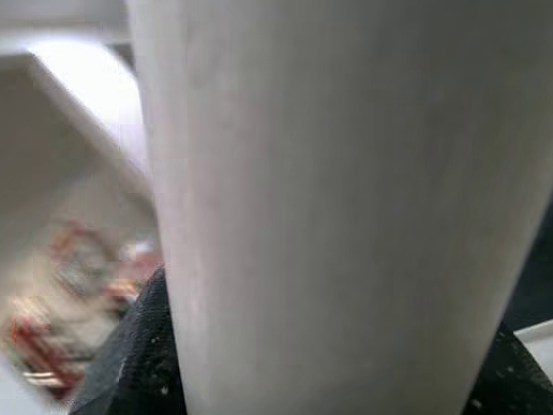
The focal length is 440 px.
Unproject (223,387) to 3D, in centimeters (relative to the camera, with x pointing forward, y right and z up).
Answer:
(5.5, -0.7, -2.3)

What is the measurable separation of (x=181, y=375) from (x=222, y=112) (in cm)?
3.7

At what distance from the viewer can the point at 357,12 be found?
42 millimetres

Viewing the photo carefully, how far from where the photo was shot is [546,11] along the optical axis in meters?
0.043

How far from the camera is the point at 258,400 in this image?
0.180 ft

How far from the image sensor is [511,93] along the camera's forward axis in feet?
0.150

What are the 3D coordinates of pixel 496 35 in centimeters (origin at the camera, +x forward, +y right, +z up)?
(4.3, 2.1, 1.6)

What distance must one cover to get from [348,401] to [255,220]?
0.026m

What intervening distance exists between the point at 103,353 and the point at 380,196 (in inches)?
1.78

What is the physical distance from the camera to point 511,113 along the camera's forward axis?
47 millimetres

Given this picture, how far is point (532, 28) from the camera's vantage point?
0.043 metres

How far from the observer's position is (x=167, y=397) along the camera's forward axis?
5.9cm

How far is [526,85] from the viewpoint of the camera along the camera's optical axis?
0.150 ft

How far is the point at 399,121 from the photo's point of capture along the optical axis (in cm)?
4.6

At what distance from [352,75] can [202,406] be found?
4.6 cm

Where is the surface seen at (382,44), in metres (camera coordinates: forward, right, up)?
(0.042, 0.010, 0.016)

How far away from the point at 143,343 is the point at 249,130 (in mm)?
35

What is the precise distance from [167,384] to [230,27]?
1.84 inches
